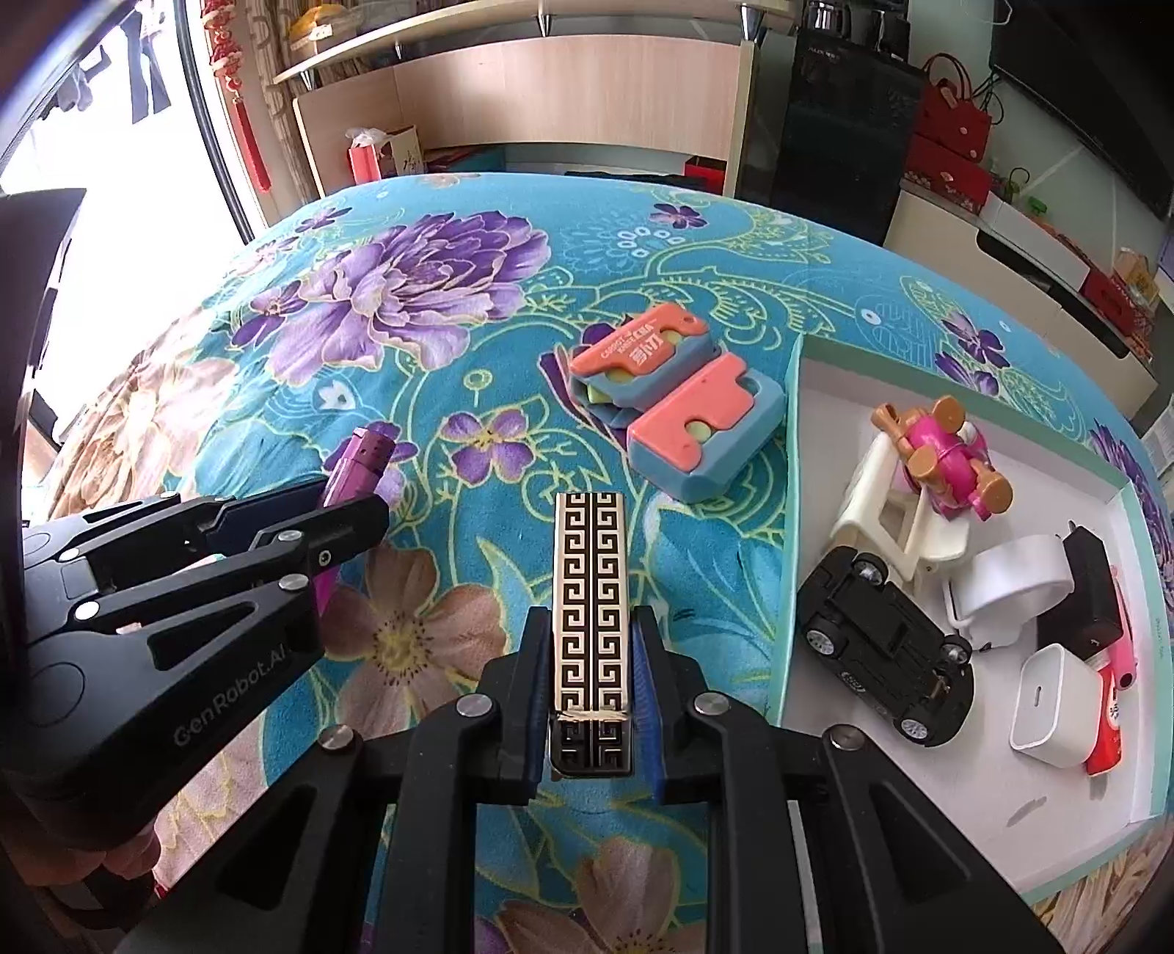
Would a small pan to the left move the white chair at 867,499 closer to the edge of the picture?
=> Yes
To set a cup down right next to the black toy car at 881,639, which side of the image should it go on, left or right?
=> Right
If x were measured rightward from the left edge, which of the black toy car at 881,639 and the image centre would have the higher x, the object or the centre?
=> The object
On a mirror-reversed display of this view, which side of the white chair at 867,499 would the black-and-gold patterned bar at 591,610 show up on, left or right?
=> Right
